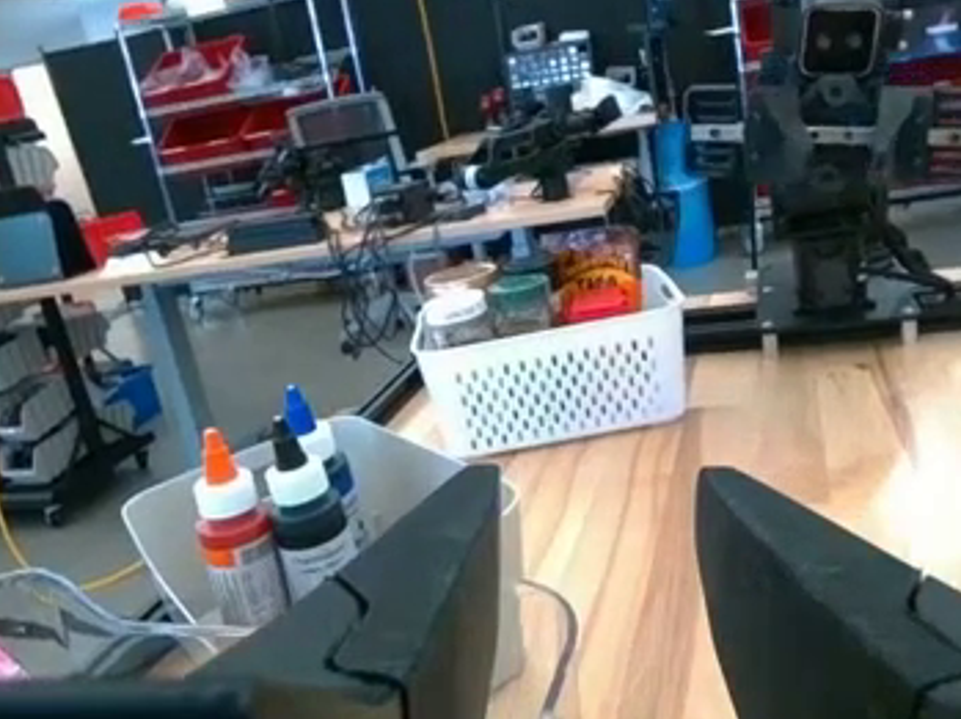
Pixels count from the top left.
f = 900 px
- Determine the axial distance between the fingertips and the blue cap.
A. 322 mm
B. 190 mm
- A
- Which way, and how far, should the hand shift sideways to be centered on the blue cap?
A. right 125 mm
B. left 125 mm
- B
